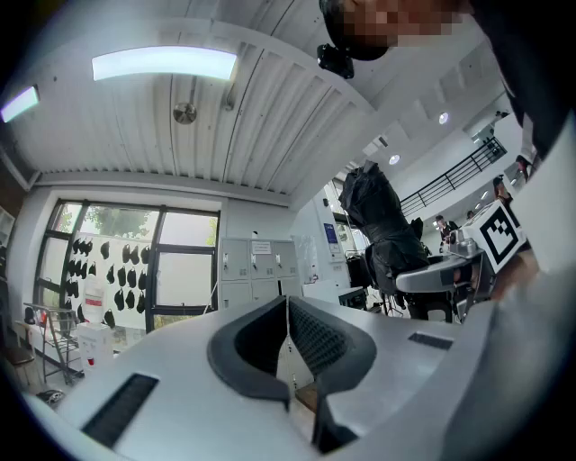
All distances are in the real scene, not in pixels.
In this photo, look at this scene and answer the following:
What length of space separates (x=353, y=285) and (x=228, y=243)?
8.512ft

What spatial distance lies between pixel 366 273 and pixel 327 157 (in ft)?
7.91

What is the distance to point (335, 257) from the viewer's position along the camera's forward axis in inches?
105.56

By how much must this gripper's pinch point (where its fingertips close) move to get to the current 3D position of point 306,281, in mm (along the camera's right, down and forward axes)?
(239, 621, 1603)

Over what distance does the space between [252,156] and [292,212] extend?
1.27 meters

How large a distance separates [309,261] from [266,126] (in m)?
1.81

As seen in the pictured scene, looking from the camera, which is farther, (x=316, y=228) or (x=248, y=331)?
(x=316, y=228)

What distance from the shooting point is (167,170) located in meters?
1.50

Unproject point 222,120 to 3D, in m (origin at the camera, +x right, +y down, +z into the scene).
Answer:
(-0.703, -1.195, 1.149)

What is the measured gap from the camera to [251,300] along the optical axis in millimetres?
1228

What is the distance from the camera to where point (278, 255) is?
158.8 centimetres

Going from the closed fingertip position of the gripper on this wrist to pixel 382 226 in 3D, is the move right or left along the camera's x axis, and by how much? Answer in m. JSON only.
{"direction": "right", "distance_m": 0.125}

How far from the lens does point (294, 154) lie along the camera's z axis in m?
1.78

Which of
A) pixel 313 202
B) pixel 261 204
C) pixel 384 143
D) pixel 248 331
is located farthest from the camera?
pixel 384 143

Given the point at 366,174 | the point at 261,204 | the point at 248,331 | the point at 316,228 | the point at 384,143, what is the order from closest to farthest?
the point at 248,331 → the point at 366,174 → the point at 261,204 → the point at 316,228 → the point at 384,143

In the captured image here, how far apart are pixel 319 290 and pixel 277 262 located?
0.63 meters

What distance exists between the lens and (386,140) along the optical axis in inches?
152.01

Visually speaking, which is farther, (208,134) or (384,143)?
(384,143)

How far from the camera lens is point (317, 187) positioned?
6.876ft

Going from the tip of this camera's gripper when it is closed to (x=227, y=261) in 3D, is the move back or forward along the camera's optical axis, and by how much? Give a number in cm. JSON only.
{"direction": "forward", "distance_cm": 116.7}

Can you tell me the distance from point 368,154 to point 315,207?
4206 millimetres

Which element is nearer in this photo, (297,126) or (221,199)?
(297,126)

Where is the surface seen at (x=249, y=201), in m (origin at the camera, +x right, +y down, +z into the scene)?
(-0.653, -0.500, 2.261)

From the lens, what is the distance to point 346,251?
298.9 cm

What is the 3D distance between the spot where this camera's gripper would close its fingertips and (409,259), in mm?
152

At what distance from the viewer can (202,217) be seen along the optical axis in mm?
2044

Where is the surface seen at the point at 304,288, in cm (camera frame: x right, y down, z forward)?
(20.3, 69.8, 153.9)
